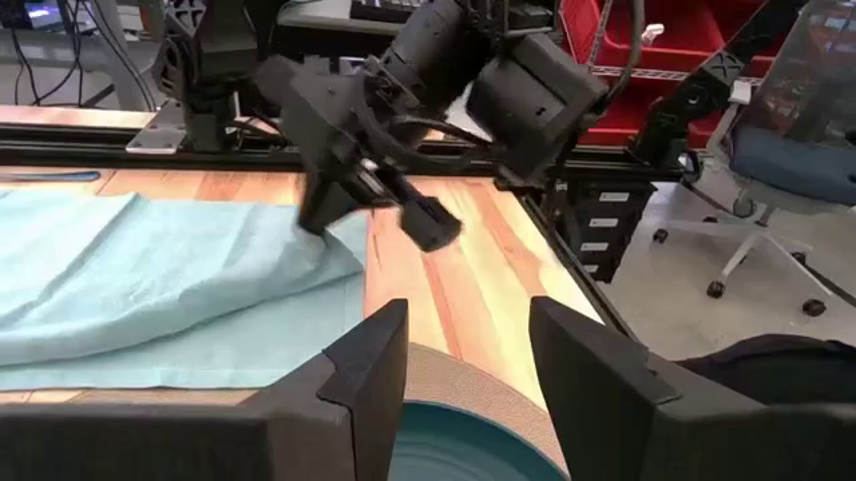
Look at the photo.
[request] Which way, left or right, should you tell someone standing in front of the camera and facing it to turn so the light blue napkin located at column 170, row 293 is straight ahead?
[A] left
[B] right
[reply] [B] right
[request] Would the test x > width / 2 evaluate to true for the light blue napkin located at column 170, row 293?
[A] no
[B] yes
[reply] [A] no
